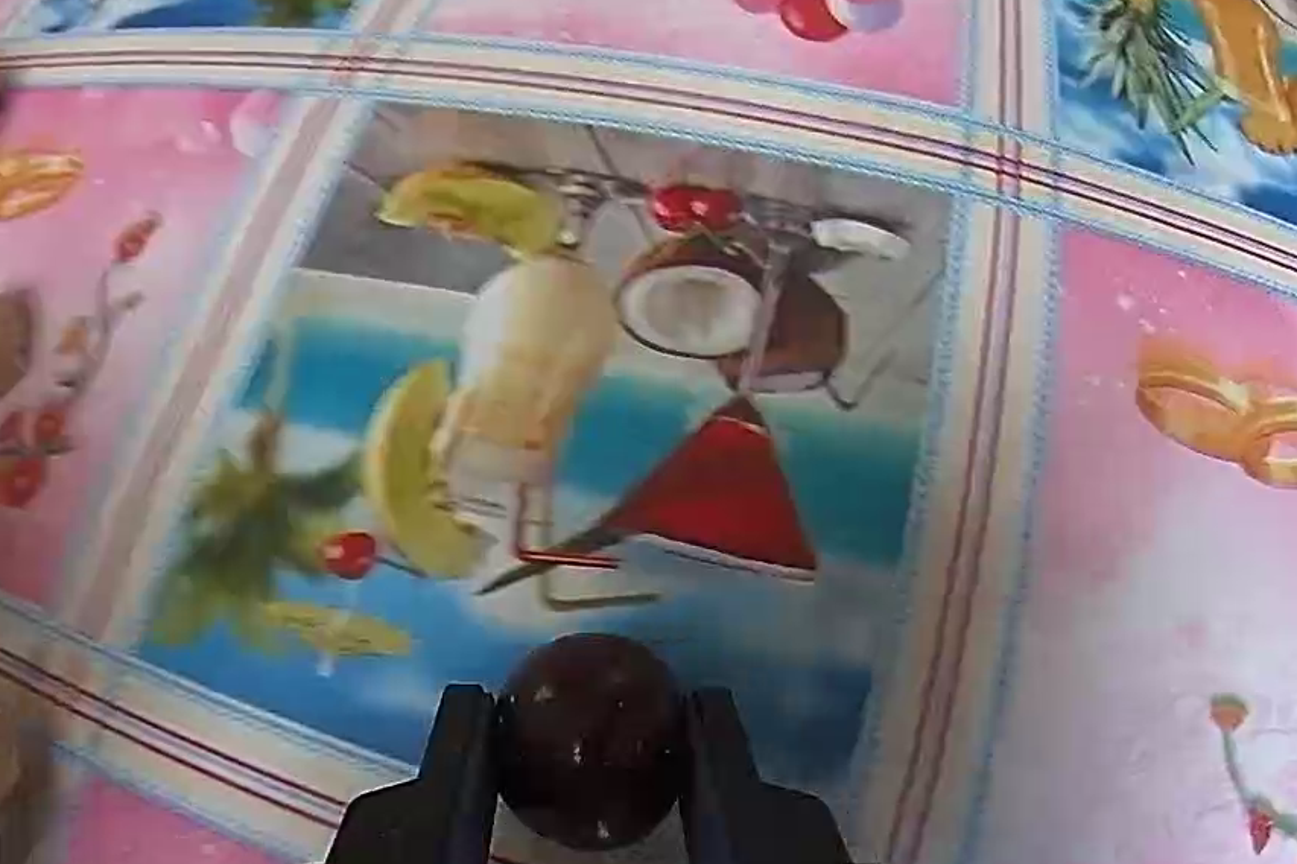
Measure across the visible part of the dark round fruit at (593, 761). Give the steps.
Physical size ≈ 2.9 cm
Opposite edges: (593, 633), (593, 851)
Size in the image = 851 - 633 = 218 px
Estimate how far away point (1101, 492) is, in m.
0.145
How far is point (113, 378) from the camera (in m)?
0.176
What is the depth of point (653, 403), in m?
0.160
